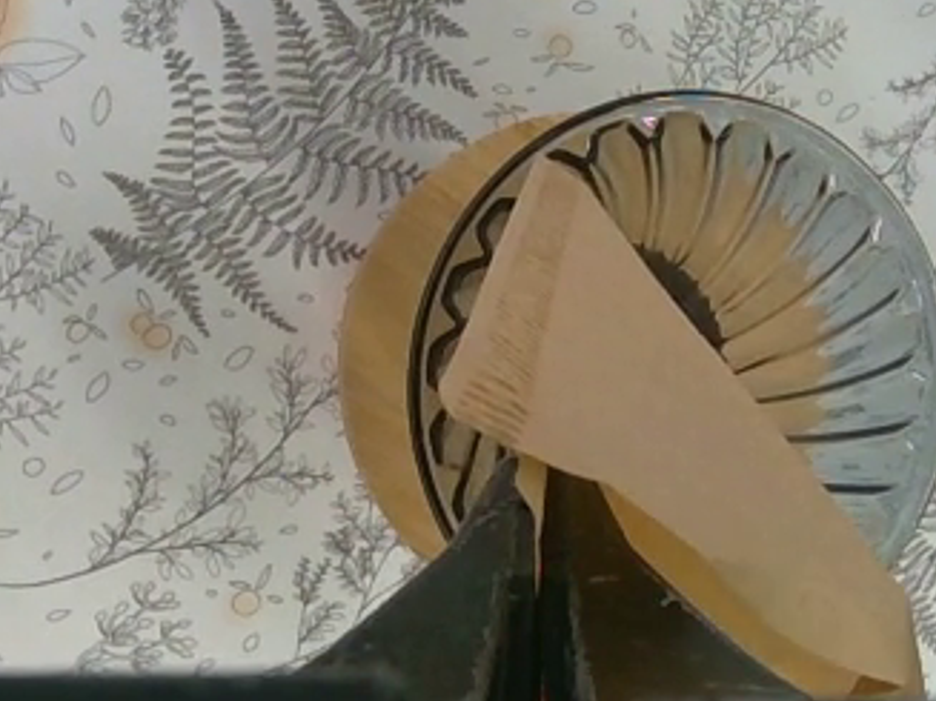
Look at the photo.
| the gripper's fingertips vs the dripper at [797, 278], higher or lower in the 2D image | lower |
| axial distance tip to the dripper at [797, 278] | 8.1 centimetres |
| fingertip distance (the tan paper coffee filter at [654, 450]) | 1.6 centimetres |
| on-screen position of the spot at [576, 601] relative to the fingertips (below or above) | below |
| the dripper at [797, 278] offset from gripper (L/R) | right by 5.3 centimetres |
